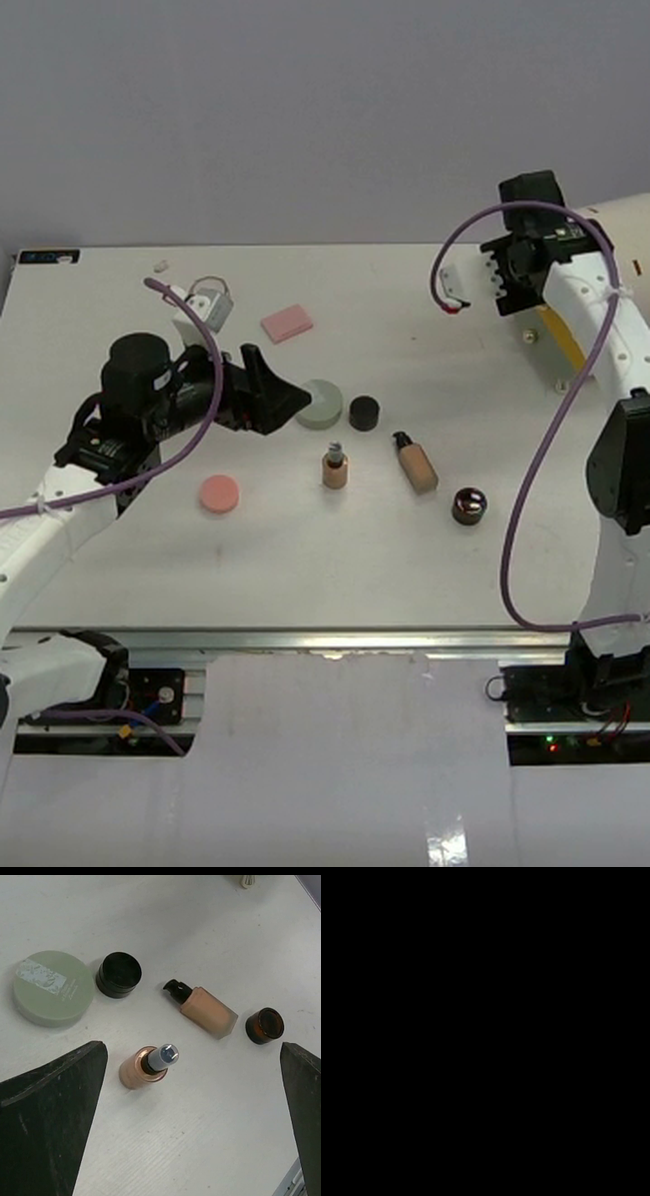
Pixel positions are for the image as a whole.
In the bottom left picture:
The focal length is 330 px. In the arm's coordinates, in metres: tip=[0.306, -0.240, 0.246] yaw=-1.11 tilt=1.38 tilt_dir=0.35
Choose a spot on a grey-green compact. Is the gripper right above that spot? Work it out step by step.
Grey-green compact: pixel (52, 986)
Spot straight below the gripper: (86, 1118)
Error right in the image ≈ -0.059 m
Error up in the image ≈ 0.117 m
Image right, in the arm's axes = (cos(yaw), sin(yaw)) = (cos(-1.11), sin(-1.11)) = (0.445, -0.896)
Image up, in the arm's axes = (-sin(yaw), cos(yaw)) = (0.896, 0.445)
Move = error right × image right + error up × image up = -0.059 × (0.445, -0.896) + 0.117 × (0.896, 0.445) = (0.079, 0.105) m
New position = tip + move = (0.306, -0.240) + (0.079, 0.105) = (0.385, -0.135) m
Distance to move = √(0.079² + 0.105²) = 0.131 m
Lined up (within 0.02 m)? 0.131 ≥ 0.02, so no
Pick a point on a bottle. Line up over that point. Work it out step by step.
Bottle: pixel (147, 1065)
Spot straight below the gripper: (86, 1118)
Error right in the image ≈ 0.037 m
Error up in the image ≈ 0.042 m
Image right, in the arm's axes = (cos(yaw), sin(yaw)) = (cos(-1.11), sin(-1.11)) = (0.445, -0.896)
Image up, in the arm's axes = (-sin(yaw), cos(yaw)) = (0.896, 0.445)
Move = error right × image right + error up × image up = 0.037 × (0.445, -0.896) + 0.042 × (0.896, 0.445) = (0.054, -0.014) m
New position = tip + move = (0.306, -0.240) + (0.054, -0.014) = (0.360, -0.254) m
Distance to move = √(0.054² + (-0.014)²) = 0.056 m
Already lined up (within 0.02 m)? 0.056 ≥ 0.02, so no
